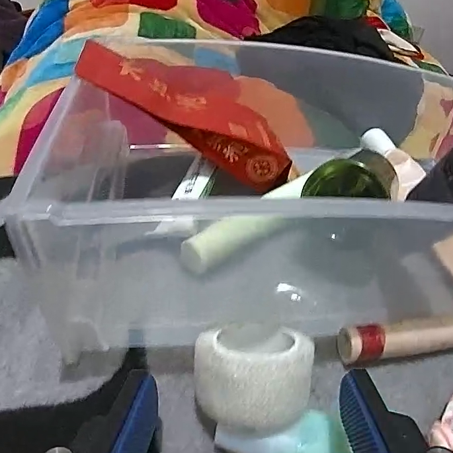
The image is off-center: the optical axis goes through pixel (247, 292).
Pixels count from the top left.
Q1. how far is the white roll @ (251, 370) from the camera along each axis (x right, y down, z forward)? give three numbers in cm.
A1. (0.0, 2.8, 11.8)

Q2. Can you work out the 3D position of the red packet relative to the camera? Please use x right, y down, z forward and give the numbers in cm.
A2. (-3.0, -9.7, 21.1)

